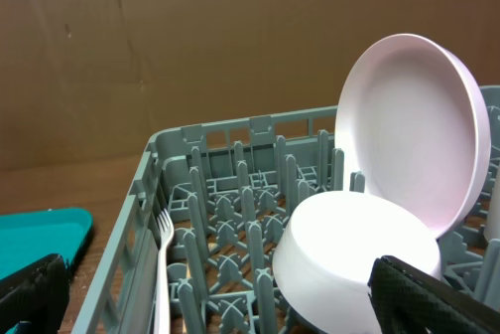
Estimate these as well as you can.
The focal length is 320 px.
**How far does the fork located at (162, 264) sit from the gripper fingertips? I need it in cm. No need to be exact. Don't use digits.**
twenty-three centimetres

